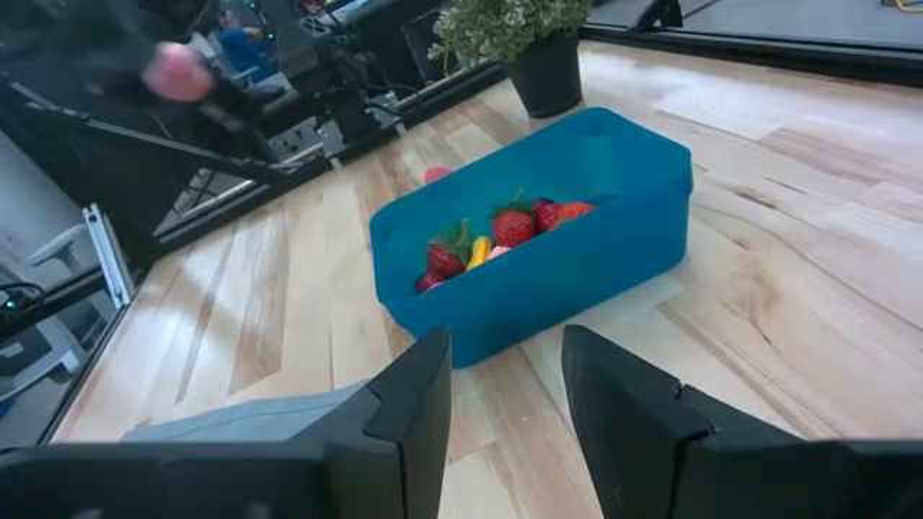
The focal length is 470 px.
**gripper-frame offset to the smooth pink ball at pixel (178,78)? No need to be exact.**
Shift 0.19 meters left, 0.06 meters up and 0.22 meters forward.

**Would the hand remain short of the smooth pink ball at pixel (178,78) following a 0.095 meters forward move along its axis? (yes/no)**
Yes.

